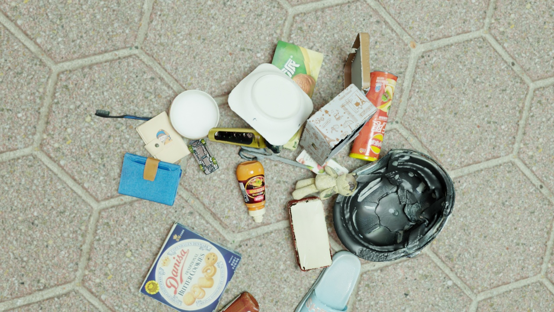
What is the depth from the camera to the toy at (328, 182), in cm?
90.9
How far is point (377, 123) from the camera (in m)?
0.928
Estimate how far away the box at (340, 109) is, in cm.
87.3
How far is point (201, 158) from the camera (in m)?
0.924
